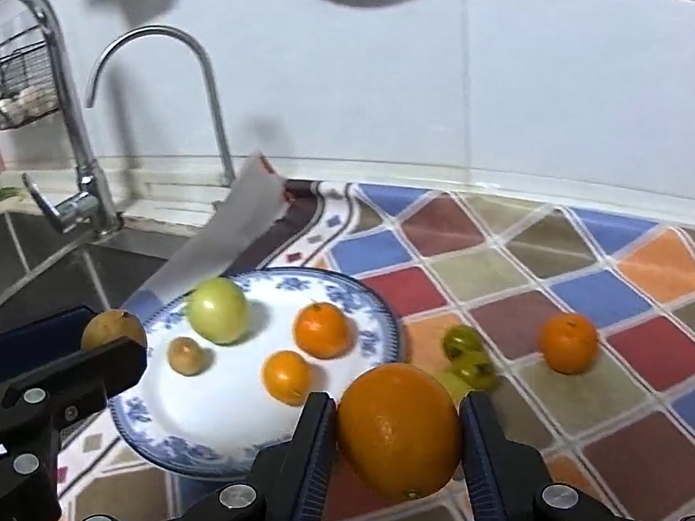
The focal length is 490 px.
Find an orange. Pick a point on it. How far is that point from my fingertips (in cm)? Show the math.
Where the fingertips would meet: at (401, 408), depth ≈ 12.9 cm
Orange: at (400, 438), depth ≈ 10.5 cm
Forward = object depth − fingertip depth = 10.5 − 12.9 = -2.4 cm
Right of the fingertips ≈ 0.0 cm
Down from the fingertips ≈ 0.0 cm
Straight-line distance = √(forward² + right² + down²) = √((-2.4)² + 0.0² + 0.0²) = 2.4 cm
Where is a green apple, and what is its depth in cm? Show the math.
Pixel: (218, 303)
Edge pixels: (195, 287), (242, 334)
Size in pixels = √((242 − 195)² + (334 − 287)²) = 66 px
True size ≈ 5.0 cm
Distance = focal length × true size ÷ size in pixels = 490 × 5.0 ÷ 66 = 37.1 cm
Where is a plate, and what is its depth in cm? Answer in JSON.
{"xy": [204, 427], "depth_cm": 28.6}
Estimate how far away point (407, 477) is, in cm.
10.3
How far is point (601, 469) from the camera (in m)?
0.246
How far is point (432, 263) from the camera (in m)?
0.442
